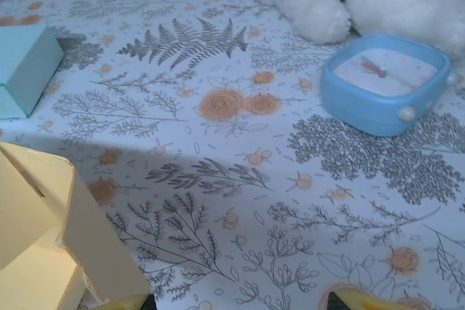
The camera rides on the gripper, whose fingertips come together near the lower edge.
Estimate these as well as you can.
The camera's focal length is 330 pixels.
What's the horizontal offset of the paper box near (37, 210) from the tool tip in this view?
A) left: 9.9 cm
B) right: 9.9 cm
A

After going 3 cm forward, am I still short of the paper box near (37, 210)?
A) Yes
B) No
A

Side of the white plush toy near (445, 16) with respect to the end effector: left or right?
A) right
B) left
A

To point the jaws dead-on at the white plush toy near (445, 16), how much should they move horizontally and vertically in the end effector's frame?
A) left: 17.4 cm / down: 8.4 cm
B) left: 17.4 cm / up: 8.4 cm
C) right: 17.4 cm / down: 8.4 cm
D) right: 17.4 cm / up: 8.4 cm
D

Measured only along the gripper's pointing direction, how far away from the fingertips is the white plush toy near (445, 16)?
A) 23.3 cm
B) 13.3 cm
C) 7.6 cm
A

